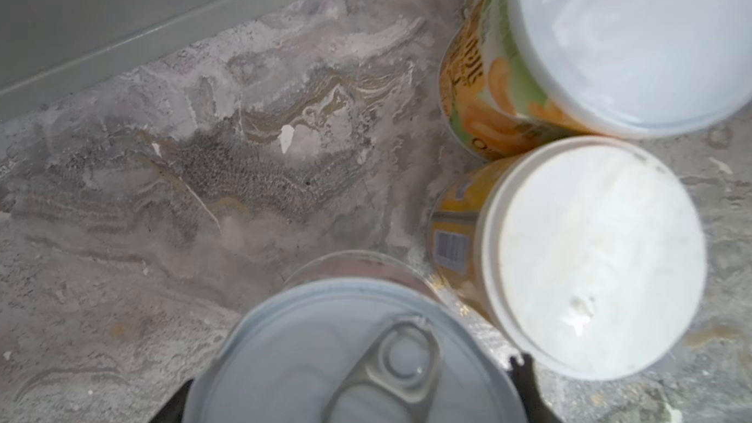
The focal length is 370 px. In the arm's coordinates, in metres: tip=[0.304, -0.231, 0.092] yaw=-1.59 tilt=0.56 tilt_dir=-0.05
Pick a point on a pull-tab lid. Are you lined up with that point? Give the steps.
Pull-tab lid: pixel (302, 408)
Going straight down, the gripper lands at: (345, 398)
Offset right in the picture ~ -0.010 m
Offset up in the picture ~ 0.006 m (measured parallel to the ground, though from here the point appears below the landing spot)
Picture right, in the arm's axes = (cos(yaw), sin(yaw)) = (cos(-1.59), sin(-1.59)) = (-0.019, -1.000)
Picture up, in the arm's axes = (-sin(yaw), cos(yaw)) = (1.000, -0.019)
Move = offset right * picture right + offset up * picture up = -0.010 * (-0.019, -1.000) + 0.006 * (1.000, -0.019) = (0.006, 0.010) m
Target = tip + move = (0.304, -0.231) + (0.006, 0.010) = (0.310, -0.221) m
Length of the move = sqrt(0.006**2 + 0.010**2) = 0.012 m
Lined up (within 0.02 m)? 0.012 < 0.02, so yes
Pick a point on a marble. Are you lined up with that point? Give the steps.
Marble: pixel (55, 260)
Going straight down, the gripper lands at: (345, 398)
Offset right in the picture ~ -0.135 m
Offset up in the picture ~ 0.025 m
Picture right, in the arm's axes = (cos(yaw), sin(yaw)) = (cos(-1.59), sin(-1.59)) = (-0.019, -1.000)
Picture up, in the arm's axes = (-sin(yaw), cos(yaw)) = (1.000, -0.019)
Move = offset right * picture right + offset up * picture up = -0.135 * (-0.019, -1.000) + 0.025 * (1.000, -0.019) = (0.028, 0.135) m
Target = tip + move = (0.304, -0.231) + (0.028, 0.135) = (0.332, -0.096) m
Length of the move = sqrt(0.028**2 + 0.135**2) = 0.138 m
Lined up (within 0.02 m)? 0.138 >= 0.02, so no
